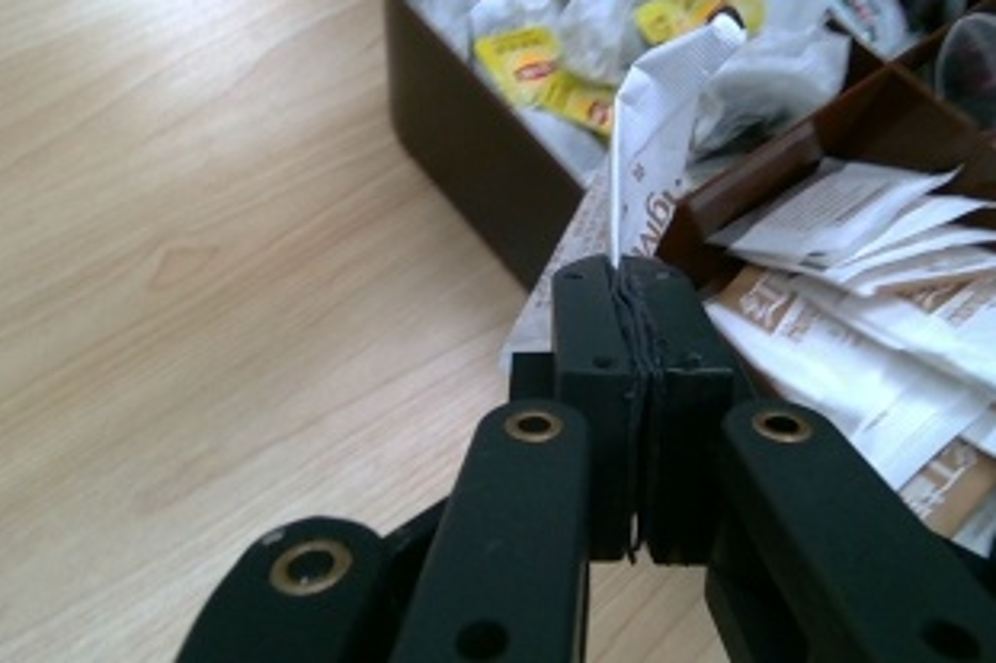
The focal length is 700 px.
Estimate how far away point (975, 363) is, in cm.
18.0
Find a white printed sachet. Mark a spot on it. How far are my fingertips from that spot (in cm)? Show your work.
Where the fingertips would meet: pixel (613, 325), depth ≈ 11.4 cm
White printed sachet: pixel (891, 401), depth ≈ 18.4 cm
Forward = object depth - fingertip depth = 18.4 - 11.4 = 7.0 cm
Right of the fingertips ≈ 8.0 cm
Down from the fingertips ≈ 2.5 cm
Total distance = √(forward² + right² + down²) = √(7.0² + 8.0² + 2.5²) = 10.9 cm
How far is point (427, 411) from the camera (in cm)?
19.7
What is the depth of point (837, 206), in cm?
21.6
